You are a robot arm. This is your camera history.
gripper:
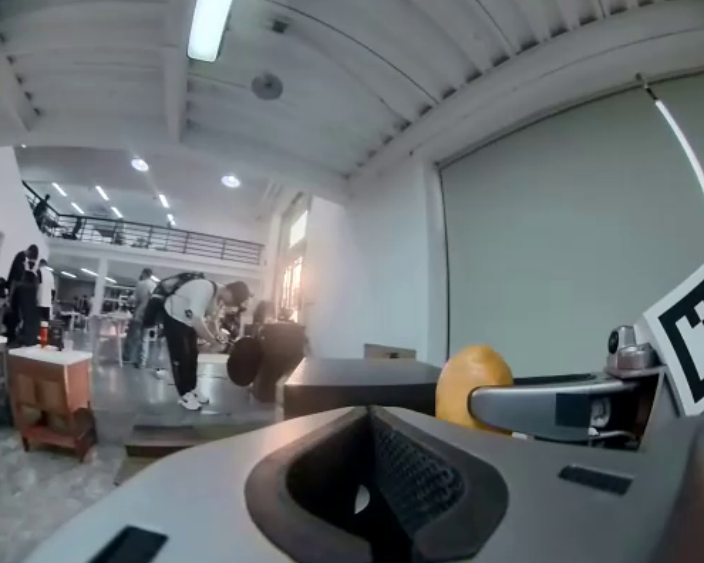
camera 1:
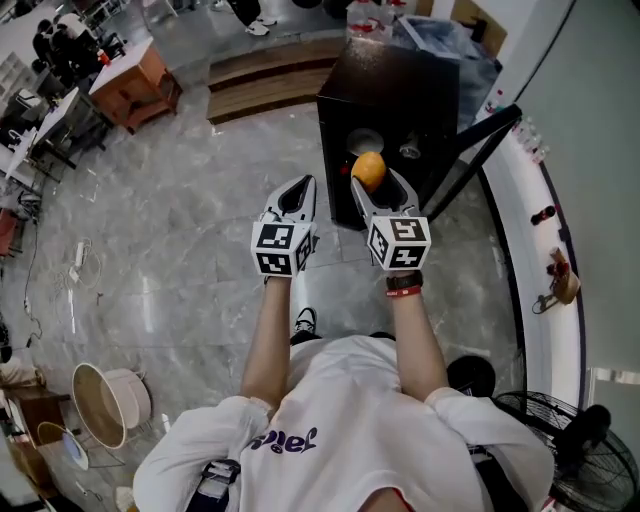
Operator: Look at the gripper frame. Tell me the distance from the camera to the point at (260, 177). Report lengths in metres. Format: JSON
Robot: {"result_m": 2.31}
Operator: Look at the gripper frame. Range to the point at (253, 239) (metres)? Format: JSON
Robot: {"result_m": 7.20}
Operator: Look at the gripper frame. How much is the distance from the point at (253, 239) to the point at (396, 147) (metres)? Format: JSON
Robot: {"result_m": 6.42}
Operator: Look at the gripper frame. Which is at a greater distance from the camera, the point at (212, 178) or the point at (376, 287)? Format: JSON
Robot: {"result": "point at (212, 178)"}
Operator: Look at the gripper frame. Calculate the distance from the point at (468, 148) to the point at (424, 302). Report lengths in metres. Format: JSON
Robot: {"result_m": 1.49}
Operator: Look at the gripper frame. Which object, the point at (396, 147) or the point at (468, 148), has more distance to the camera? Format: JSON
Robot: {"result": "point at (396, 147)"}
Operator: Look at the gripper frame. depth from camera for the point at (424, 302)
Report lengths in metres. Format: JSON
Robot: {"result_m": 1.57}
